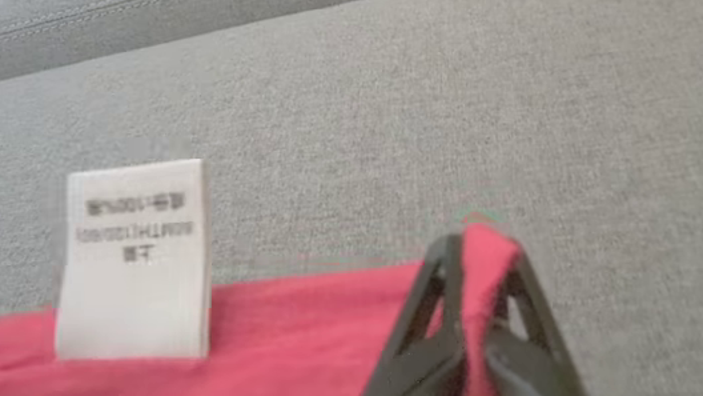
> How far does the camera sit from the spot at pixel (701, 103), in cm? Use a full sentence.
The estimated depth of the spot at pixel (701, 103) from the camera is 19.9 centimeters.
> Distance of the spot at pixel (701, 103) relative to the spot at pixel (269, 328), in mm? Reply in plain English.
Straight-line distance, the spot at pixel (269, 328) to the spot at pixel (701, 103): 151 millimeters.
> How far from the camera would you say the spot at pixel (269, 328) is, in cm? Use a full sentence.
Along the camera's viewing axis, the spot at pixel (269, 328) is 16.4 centimeters out.
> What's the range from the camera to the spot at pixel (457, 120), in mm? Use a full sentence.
Seen from the camera, the spot at pixel (457, 120) lies at a depth of 228 millimeters.
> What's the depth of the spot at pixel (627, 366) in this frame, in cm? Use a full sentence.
From the lens, the spot at pixel (627, 366) is about 14.7 centimeters away.
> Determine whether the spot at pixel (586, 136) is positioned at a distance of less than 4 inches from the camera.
Nope
